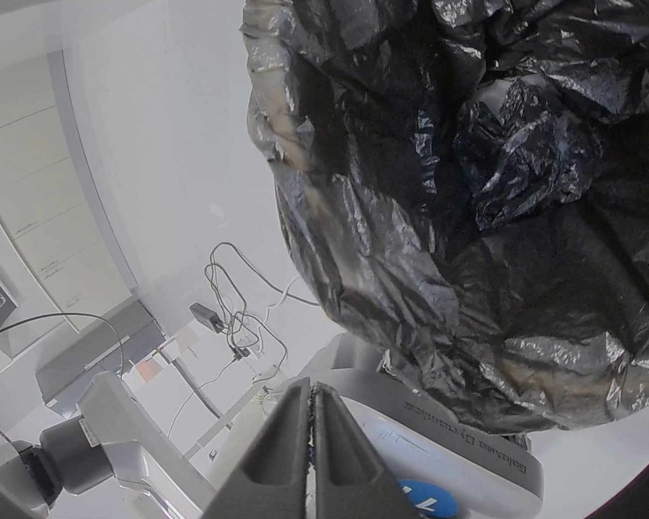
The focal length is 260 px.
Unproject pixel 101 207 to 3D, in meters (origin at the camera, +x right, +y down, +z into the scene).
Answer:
(-1.757, -0.407, 1.598)

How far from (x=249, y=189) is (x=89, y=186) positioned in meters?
1.867

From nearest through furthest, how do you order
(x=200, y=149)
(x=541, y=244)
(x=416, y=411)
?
(x=541, y=244), (x=416, y=411), (x=200, y=149)

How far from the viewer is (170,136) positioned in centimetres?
58.4

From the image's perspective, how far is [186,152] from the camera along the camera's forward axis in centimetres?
58.1

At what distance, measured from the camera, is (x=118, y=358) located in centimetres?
224.7

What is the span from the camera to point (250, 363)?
42.76 inches

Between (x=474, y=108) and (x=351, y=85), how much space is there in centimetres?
10.0

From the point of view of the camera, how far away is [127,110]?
656 mm

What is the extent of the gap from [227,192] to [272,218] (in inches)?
5.59

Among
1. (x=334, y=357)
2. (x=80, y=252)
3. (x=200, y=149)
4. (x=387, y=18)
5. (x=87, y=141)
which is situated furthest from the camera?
(x=80, y=252)

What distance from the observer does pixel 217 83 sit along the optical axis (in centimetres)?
40.5

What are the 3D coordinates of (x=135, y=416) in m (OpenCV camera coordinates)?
(-0.198, 0.170, 0.209)

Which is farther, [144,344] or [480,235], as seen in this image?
[144,344]

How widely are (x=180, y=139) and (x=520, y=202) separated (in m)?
0.700

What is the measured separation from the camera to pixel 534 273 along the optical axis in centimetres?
11.0

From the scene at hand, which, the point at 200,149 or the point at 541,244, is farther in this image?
the point at 200,149

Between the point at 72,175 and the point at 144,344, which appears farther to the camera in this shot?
the point at 144,344

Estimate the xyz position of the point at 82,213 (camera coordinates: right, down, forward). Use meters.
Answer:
(-1.833, -0.340, 1.468)

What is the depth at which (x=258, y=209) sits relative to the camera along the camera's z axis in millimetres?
536

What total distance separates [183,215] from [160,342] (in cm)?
282.2

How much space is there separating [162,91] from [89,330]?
9.000 feet

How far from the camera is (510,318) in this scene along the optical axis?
10.0 cm
